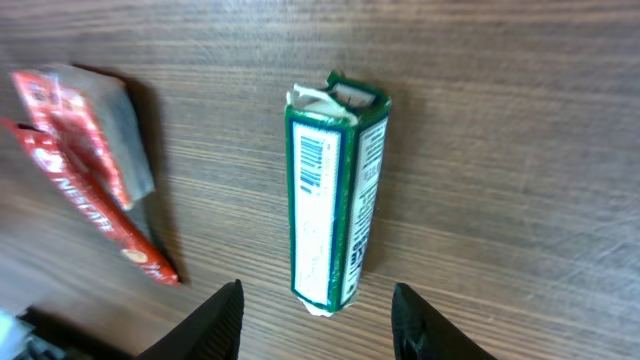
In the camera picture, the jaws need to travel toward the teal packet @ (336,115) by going up.
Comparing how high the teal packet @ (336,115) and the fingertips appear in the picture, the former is higher.
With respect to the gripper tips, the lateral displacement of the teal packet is 0.6 cm right.
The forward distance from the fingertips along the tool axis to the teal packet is 2.8 cm.
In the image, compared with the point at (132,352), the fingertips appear higher.
